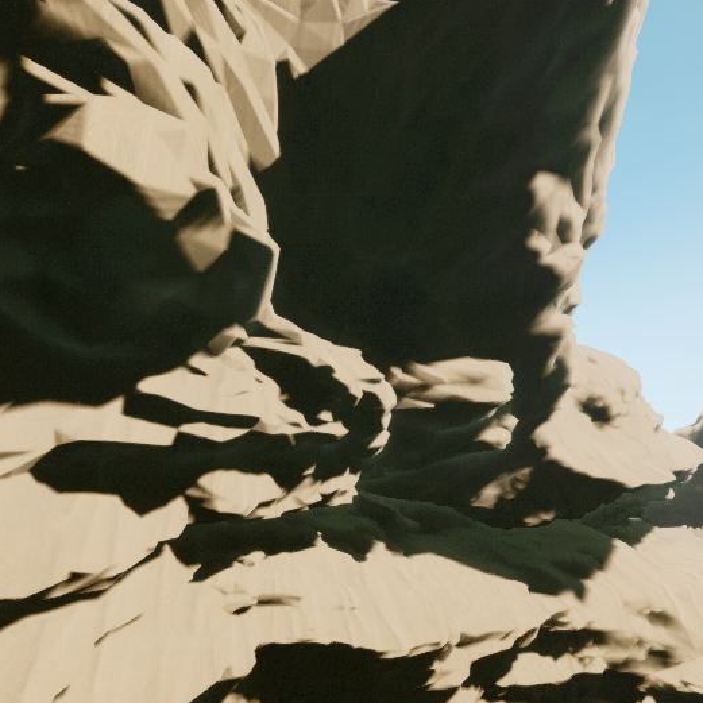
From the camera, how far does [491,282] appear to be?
2423 cm

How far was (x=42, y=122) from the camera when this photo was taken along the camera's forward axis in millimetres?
6719

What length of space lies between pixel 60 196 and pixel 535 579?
26.6m

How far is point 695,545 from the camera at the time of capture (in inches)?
1593

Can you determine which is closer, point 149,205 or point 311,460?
point 149,205

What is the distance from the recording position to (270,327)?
14771mm

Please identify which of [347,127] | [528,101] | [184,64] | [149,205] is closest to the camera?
[149,205]

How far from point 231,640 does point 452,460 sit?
18.1m

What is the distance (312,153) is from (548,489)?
21.6 metres

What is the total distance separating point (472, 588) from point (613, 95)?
1048 inches

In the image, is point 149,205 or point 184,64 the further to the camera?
point 184,64

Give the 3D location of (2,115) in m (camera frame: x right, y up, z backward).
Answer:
(-5.52, 3.73, -6.62)

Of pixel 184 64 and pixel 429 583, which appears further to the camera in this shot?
pixel 429 583

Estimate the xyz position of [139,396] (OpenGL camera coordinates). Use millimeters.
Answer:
(-5159, -1081, -10365)

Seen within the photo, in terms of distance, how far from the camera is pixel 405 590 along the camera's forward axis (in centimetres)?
1739

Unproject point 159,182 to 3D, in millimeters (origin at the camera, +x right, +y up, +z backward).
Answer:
(-3247, 2853, -7182)

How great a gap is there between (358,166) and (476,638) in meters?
20.7

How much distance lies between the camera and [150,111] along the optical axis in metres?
7.38

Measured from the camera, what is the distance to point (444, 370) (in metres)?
21.6

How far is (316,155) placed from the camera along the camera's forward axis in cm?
1764

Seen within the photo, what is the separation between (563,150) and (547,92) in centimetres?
352

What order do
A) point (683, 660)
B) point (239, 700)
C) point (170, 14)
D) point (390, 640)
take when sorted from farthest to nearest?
point (683, 660) > point (390, 640) > point (239, 700) > point (170, 14)

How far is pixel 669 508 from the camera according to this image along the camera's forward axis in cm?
7405
